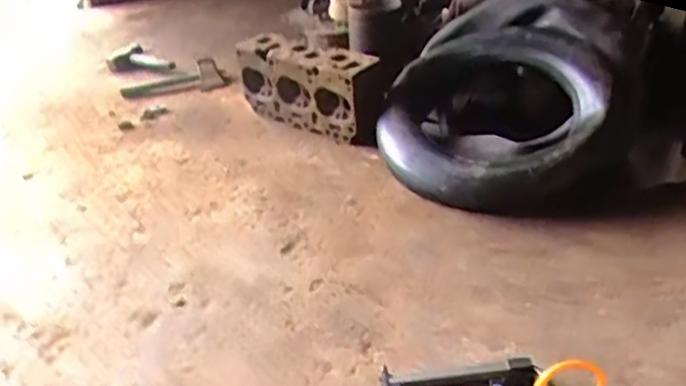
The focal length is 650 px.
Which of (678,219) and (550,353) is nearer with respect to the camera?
(550,353)

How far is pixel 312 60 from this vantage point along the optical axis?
4.695 ft

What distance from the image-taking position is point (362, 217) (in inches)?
46.58

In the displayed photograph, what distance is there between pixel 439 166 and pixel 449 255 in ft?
0.707

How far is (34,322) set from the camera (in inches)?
41.37

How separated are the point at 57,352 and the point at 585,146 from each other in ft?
2.890

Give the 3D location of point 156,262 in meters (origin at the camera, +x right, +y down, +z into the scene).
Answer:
(-0.332, 0.124, 1.151)

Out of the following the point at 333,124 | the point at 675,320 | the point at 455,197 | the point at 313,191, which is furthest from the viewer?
the point at 333,124

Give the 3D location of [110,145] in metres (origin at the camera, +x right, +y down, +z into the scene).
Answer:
(-0.563, -0.115, 1.564)

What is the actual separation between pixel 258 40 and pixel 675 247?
1.005 meters

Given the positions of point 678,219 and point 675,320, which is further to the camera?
point 678,219

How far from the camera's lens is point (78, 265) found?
46.09 inches

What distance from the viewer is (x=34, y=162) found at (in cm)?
154.6

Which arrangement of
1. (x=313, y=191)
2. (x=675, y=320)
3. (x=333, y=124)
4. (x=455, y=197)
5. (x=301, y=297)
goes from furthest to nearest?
1. (x=333, y=124)
2. (x=313, y=191)
3. (x=455, y=197)
4. (x=301, y=297)
5. (x=675, y=320)

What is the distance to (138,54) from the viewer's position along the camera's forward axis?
78.80 inches

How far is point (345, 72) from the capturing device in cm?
135.1

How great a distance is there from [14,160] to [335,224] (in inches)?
35.34

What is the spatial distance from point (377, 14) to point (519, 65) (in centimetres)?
51.6

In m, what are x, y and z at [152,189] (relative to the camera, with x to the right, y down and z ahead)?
(-0.402, -0.008, 1.362)

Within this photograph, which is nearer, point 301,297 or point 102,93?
point 301,297

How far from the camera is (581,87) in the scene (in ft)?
4.032

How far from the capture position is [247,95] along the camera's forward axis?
1.638 m

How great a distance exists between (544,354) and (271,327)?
0.398 metres
